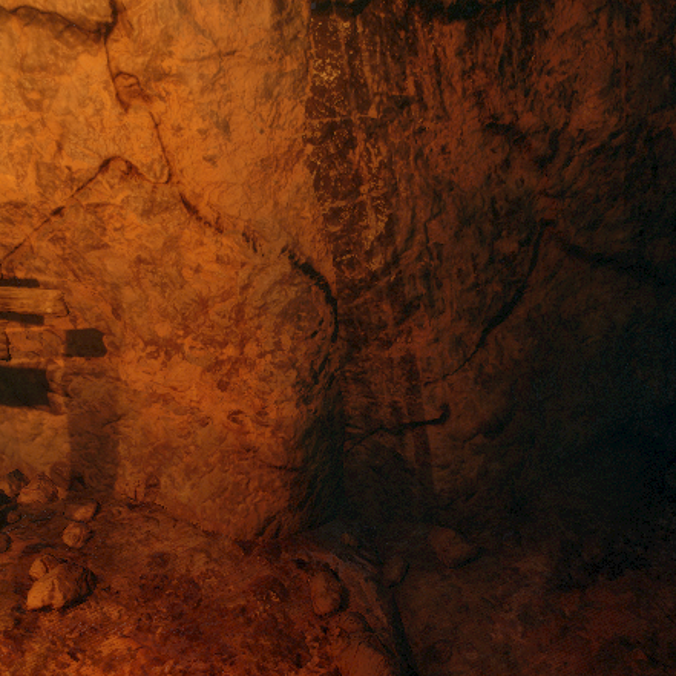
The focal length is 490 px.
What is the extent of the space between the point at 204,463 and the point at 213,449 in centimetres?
13

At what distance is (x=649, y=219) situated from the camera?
3821mm

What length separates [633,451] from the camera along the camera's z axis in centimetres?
408

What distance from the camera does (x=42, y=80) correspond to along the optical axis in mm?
2878

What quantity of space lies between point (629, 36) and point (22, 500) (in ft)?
16.8

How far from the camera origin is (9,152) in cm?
300

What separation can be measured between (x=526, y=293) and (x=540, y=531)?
166cm

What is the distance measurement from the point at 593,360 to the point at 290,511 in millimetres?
2653

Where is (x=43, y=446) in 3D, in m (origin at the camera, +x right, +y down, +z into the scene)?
(-2.34, 0.87, 3.59)

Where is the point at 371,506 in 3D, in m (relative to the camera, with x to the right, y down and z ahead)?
(0.27, 1.41, 3.97)

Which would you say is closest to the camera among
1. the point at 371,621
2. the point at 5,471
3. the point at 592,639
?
the point at 592,639

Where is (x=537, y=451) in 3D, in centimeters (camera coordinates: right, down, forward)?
(145, 86, 372)

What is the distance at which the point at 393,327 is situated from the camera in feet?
11.2

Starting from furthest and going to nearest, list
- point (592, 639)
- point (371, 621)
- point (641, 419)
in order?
point (641, 419), point (371, 621), point (592, 639)

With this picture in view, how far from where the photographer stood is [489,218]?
351cm

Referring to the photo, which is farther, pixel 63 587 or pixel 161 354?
pixel 161 354

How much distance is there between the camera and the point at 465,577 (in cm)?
306

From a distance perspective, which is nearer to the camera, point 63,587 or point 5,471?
point 63,587

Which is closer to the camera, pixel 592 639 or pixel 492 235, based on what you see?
pixel 592 639

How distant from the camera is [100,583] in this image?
285cm

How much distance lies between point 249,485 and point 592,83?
331 cm

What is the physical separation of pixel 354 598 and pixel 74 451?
2.39 metres

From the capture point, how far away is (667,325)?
14.1 feet
